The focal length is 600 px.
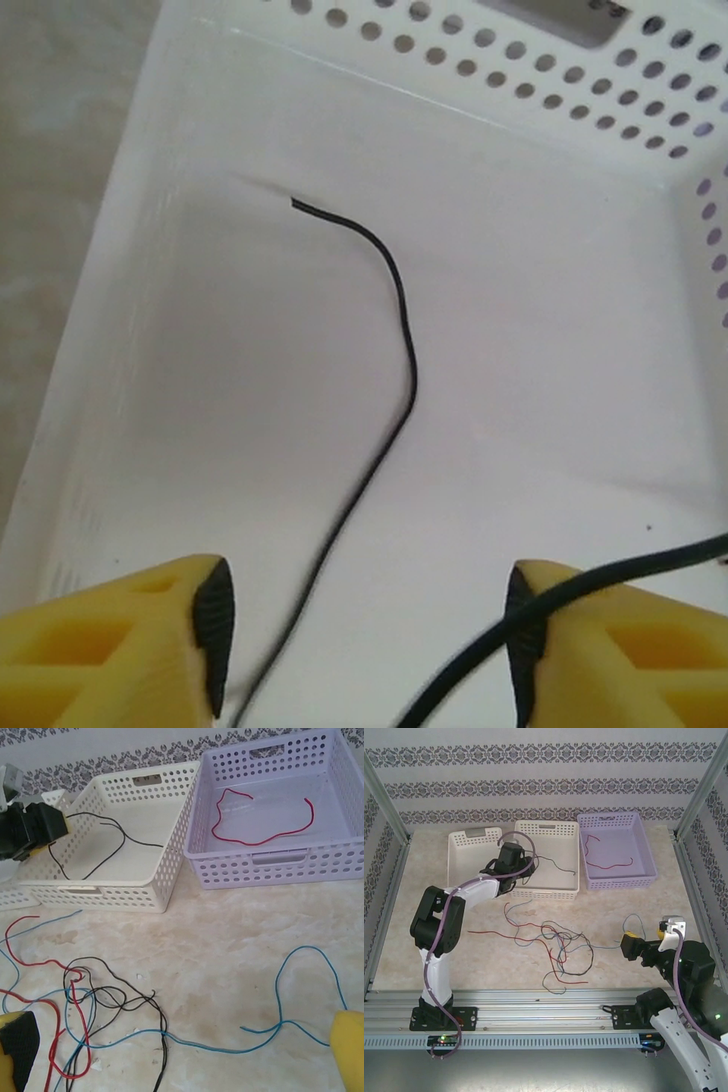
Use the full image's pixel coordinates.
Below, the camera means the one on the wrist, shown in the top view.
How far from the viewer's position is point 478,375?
225 mm

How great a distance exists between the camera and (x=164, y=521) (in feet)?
0.551

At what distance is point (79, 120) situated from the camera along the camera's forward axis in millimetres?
203

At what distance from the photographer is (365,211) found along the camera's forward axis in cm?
23.3

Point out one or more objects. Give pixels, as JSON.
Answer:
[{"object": "black cable", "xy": [413, 365]}, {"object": "dark strand", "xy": [648, 569]}]

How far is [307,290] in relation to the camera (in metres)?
0.212

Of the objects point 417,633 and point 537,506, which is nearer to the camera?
point 417,633

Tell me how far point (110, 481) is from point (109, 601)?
3.71 inches

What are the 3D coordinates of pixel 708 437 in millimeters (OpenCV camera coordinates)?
(148, 32, 254)

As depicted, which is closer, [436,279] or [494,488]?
[494,488]

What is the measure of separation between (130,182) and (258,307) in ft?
0.293

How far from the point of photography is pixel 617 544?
0.723 feet

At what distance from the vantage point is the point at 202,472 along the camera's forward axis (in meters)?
0.177

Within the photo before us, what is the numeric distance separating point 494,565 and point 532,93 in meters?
0.202

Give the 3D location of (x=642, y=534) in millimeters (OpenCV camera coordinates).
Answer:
(106, 65, 226)

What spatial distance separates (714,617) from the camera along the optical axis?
71mm

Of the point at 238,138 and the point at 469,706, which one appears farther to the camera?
the point at 238,138

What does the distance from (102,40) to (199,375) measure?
0.135 metres
